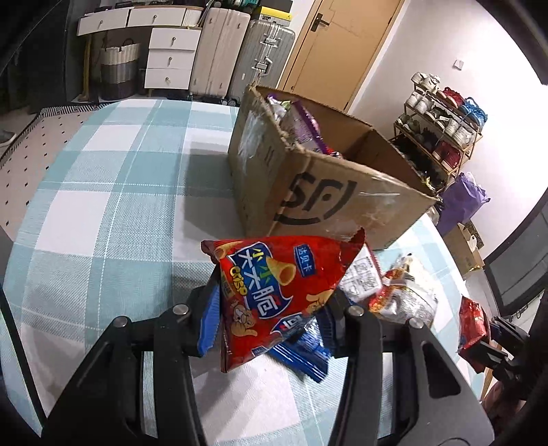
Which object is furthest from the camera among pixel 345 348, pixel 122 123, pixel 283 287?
pixel 122 123

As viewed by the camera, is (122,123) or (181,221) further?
(122,123)

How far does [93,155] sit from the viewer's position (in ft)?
0.737

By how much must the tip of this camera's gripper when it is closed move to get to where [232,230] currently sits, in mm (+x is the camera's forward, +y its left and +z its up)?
(104, 40, 21)

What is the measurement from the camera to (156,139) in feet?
0.966

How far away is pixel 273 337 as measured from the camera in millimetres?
89

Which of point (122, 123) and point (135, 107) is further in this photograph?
point (135, 107)

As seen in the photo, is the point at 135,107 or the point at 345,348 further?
the point at 135,107

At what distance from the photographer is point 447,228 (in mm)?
1237

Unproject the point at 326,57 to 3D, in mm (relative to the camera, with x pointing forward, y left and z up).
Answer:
(1830, -660, 1840)

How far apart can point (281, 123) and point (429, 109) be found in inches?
78.06

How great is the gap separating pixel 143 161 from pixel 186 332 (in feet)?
0.880

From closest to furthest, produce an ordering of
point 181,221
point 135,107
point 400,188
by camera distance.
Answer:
point 400,188, point 181,221, point 135,107

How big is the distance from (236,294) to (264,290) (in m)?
0.014

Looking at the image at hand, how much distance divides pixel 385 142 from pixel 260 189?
25.4 cm

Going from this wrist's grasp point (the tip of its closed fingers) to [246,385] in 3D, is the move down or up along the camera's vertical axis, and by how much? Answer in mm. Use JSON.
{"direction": "down", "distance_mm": 103}

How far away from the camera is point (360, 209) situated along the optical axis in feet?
0.613

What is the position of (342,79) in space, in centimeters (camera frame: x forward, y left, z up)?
(207.6, -90.9, 171.4)

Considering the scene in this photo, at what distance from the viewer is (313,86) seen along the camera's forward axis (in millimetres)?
2131

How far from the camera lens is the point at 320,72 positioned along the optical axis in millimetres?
1991

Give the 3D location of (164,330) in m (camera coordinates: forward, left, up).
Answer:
(0.061, 0.037, -0.040)

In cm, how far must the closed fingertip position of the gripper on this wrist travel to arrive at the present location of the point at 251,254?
3.6

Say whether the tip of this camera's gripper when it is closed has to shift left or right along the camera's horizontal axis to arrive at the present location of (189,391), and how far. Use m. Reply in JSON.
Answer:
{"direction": "left", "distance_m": 0.022}

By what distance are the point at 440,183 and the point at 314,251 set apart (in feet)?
6.596

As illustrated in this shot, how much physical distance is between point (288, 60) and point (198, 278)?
244.3cm

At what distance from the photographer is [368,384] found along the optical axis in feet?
0.131

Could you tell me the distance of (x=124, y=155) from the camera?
0.248m
